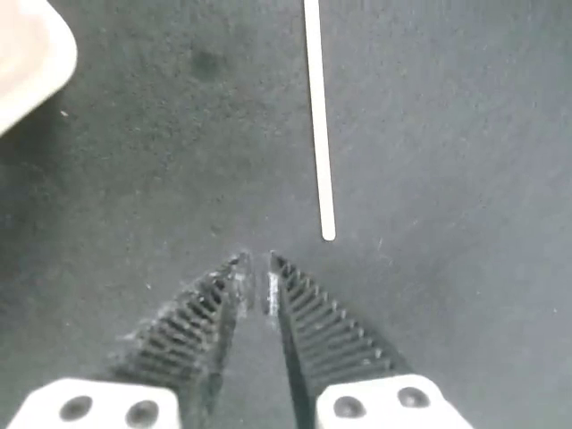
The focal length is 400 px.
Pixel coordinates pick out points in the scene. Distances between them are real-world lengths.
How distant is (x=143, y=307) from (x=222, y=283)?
0.311ft

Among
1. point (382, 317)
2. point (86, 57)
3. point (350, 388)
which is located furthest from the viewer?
point (382, 317)

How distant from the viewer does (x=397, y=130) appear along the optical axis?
20.8 centimetres

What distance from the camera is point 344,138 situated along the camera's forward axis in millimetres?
202

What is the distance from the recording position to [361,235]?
213 millimetres

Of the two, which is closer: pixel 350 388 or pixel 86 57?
pixel 350 388

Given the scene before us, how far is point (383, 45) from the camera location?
0.654 ft

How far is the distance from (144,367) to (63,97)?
0.432 feet

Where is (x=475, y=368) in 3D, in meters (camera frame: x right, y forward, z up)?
(0.118, 0.247, -0.097)

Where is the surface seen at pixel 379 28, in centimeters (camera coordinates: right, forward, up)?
(4.8, 19.7, 8.7)

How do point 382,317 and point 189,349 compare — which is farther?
point 382,317

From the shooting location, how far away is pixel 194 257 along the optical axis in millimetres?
193

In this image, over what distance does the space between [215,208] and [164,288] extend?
0.044 meters

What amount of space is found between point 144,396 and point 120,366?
0.038 ft

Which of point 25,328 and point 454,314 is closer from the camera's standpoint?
point 25,328

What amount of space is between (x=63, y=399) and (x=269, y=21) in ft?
0.546

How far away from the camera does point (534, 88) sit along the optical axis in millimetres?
225

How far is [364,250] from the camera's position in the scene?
0.215 m

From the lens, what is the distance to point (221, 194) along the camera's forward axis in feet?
0.627

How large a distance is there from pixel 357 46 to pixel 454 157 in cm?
7.9

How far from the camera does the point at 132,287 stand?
7.39 inches

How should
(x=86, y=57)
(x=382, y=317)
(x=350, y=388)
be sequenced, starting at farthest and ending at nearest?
1. (x=382, y=317)
2. (x=86, y=57)
3. (x=350, y=388)

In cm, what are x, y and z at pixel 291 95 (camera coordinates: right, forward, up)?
(0.5, 19.2, 5.4)
